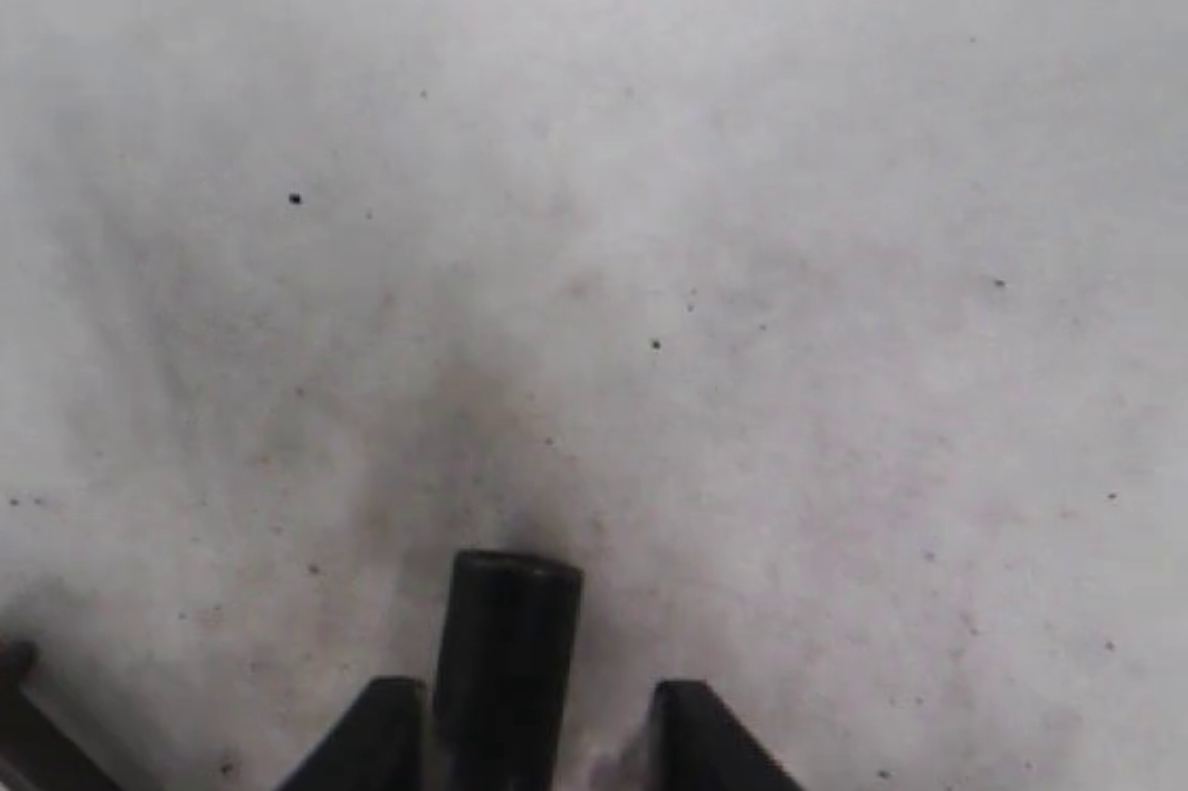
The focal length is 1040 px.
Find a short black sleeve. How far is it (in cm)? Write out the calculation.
Position in the image: (505, 686)
Edge pixels: (433, 681), (565, 702)
Apparent span = sqrt((565 - 433)**2 + (702 - 681)**2) = 134 px
True span ~ 1.7 cm
Distance = focal length * true span / apparent span = 1040 * 1.7 / 134 = 13.2 cm
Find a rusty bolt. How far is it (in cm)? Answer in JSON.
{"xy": [20, 739], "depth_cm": 14.1}
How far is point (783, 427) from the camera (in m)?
0.15
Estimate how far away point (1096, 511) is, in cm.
14.2
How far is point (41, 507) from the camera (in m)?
0.15
